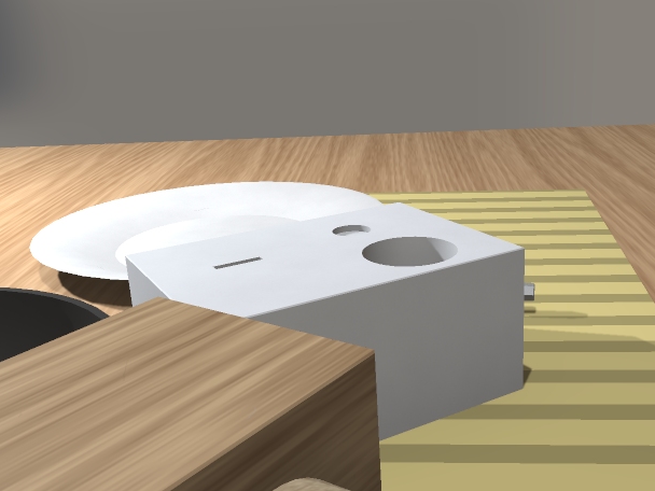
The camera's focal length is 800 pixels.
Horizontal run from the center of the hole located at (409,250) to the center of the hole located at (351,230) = 4.3 cm
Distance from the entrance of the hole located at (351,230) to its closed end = 0.3 cm
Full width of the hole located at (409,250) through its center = 4.1 cm
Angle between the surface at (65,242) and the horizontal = 17°
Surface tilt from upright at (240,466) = 0°
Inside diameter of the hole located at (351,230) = 1.8 cm
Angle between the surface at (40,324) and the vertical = 9°
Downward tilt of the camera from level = 17°
